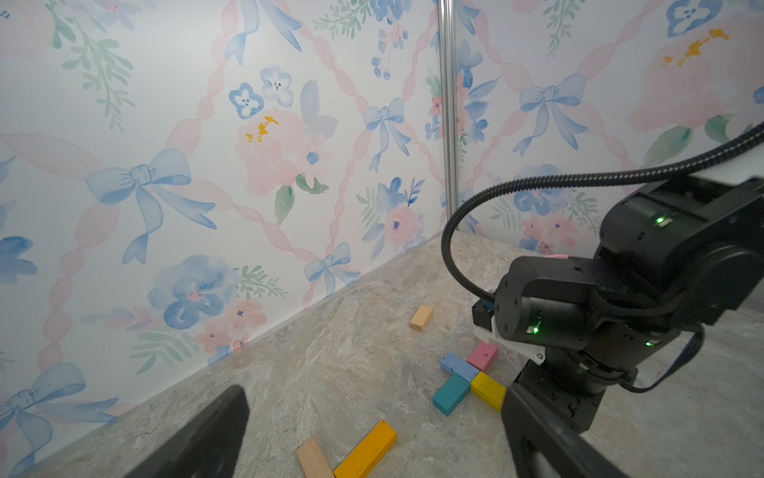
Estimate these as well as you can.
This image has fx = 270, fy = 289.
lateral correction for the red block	192 millimeters right
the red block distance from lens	466 millimeters
